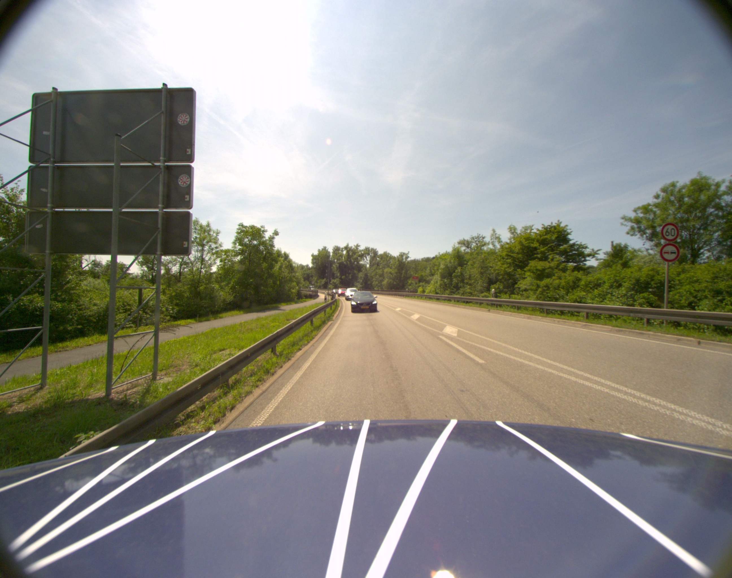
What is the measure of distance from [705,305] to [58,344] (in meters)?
22.4

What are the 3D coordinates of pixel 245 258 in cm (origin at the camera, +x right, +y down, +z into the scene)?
(-972, -267, 2051)

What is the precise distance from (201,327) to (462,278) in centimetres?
2232

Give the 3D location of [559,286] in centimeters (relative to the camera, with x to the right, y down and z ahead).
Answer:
(1057, -30, 1418)

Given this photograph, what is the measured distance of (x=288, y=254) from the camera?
28.6 metres

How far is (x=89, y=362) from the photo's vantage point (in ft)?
23.5

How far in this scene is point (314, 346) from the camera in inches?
300

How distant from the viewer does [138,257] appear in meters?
4.31

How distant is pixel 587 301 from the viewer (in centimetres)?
1238

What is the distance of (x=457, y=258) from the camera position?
93.1 ft

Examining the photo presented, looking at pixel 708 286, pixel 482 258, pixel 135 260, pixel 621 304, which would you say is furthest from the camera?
pixel 482 258

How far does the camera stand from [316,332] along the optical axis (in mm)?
9304

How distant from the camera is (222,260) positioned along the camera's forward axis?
2046 centimetres

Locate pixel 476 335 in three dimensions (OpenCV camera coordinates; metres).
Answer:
(3.71, 1.49, 8.76)

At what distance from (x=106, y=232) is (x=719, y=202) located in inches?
1753

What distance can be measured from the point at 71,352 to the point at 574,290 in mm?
21211

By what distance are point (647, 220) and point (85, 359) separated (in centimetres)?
4552

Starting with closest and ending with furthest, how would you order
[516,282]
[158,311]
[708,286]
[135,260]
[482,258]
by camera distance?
[135,260] → [708,286] → [158,311] → [516,282] → [482,258]

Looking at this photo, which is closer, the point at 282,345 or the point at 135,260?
the point at 135,260

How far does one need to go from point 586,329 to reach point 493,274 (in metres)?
12.9

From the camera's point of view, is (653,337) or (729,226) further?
(729,226)

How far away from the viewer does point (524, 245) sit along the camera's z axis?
1921 centimetres

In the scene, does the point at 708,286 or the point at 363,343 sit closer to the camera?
the point at 363,343
